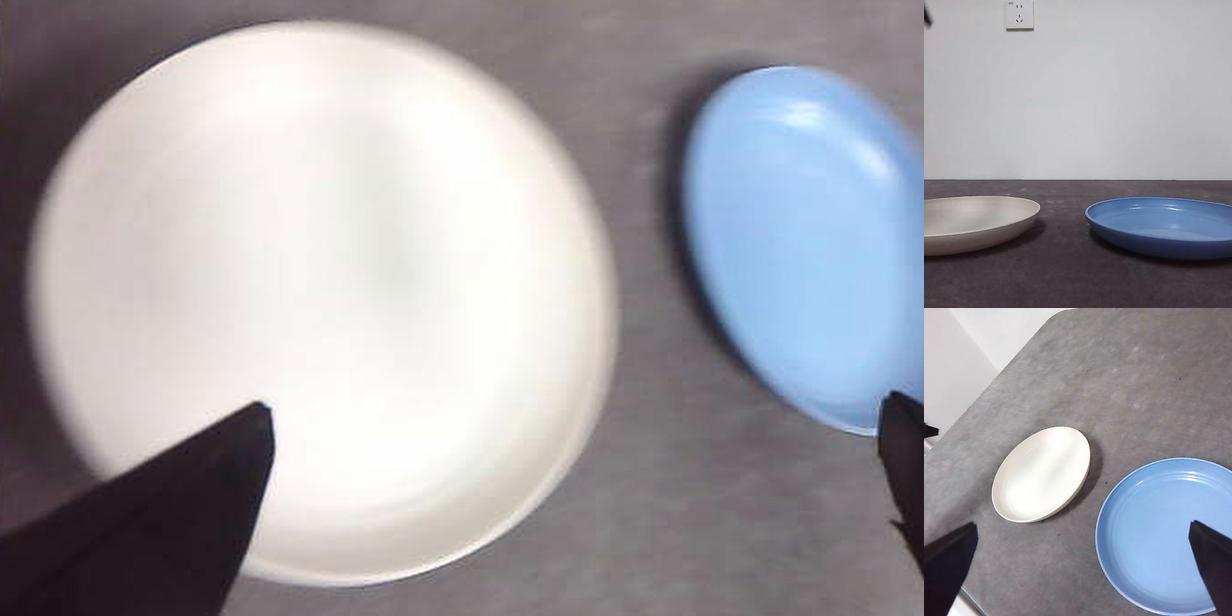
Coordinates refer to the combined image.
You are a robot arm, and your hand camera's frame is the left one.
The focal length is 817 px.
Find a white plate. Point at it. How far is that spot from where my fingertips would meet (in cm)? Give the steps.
Where the fingertips would meet: pixel (587, 419), depth ~ 12.3 cm
White plate: pixel (323, 297), depth ~ 30.8 cm
Forward = object depth - fingertip depth = 30.8 - 12.3 = 18.5 cm
Right of the fingertips ~ -9.7 cm
Down from the fingertips ~ -0.2 cm
Total distance = sqrt(forward**2 + right**2 + down**2) = sqrt(18.5**2 + (-9.7)**2 + (-0.2)**2) = 20.9 cm
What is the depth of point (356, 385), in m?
0.30
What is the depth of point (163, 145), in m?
0.29
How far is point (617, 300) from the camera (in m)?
0.37
